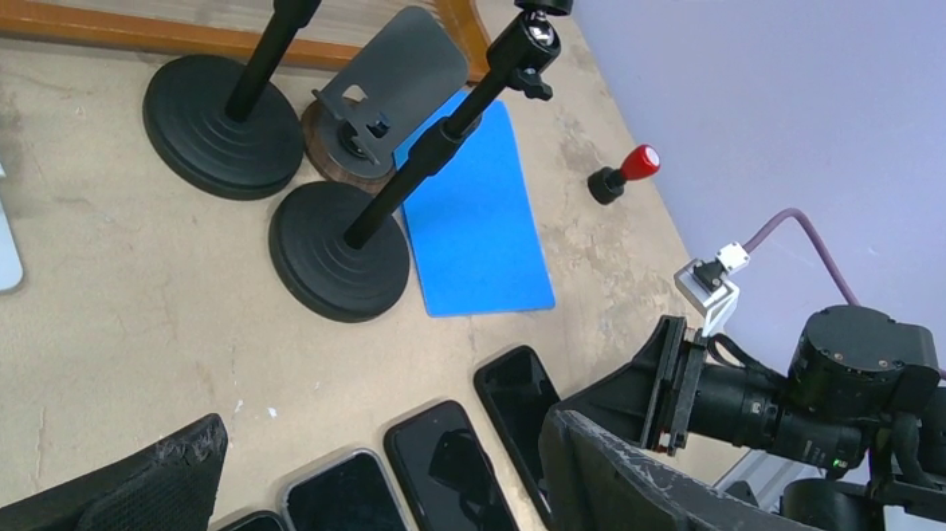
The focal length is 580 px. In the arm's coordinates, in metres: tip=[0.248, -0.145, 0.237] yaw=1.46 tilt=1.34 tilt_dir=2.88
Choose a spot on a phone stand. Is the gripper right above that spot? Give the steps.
Phone stand: pixel (220, 117)
Going straight down, the gripper lands at: (185, 524)
Offset right in the picture ~ -0.032 m, after correcting for the viewing angle (in raw pixels, the point is right of the landing spot)
Offset up in the picture ~ 0.259 m
Picture right, in the arm's axes = (cos(yaw), sin(yaw)) = (cos(1.46), sin(1.46)) = (0.111, 0.994)
Picture up, in the arm's axes = (-sin(yaw), cos(yaw)) = (-0.994, 0.111)
Move = offset right * picture right + offset up * picture up = -0.032 * (0.111, 0.994) + 0.259 * (-0.994, 0.111) = (-0.261, -0.003) m
Target = tip + move = (0.248, -0.145) + (-0.261, -0.003) = (-0.013, -0.148) m
Distance to move = sqrt((-0.261)**2 + (-0.003)**2) = 0.261 m
Lined up (within 0.02 m)? 0.261 >= 0.02, so no
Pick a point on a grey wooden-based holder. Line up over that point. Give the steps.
Grey wooden-based holder: pixel (405, 70)
Going straight down, the gripper lands at: (185, 524)
Offset right in the picture ~ 0.071 m
Offset up in the picture ~ 0.302 m
Picture right, in the arm's axes = (cos(yaw), sin(yaw)) = (cos(1.46), sin(1.46)) = (0.111, 0.994)
Picture up, in the arm's axes = (-sin(yaw), cos(yaw)) = (-0.994, 0.111)
Move = offset right * picture right + offset up * picture up = 0.071 * (0.111, 0.994) + 0.302 * (-0.994, 0.111) = (-0.292, 0.104) m
Target = tip + move = (0.248, -0.145) + (-0.292, 0.104) = (-0.044, -0.041) m
Distance to move = sqrt((-0.292)**2 + 0.104**2) = 0.310 m
Lined up already (within 0.02 m)? 0.310 >= 0.02, so no
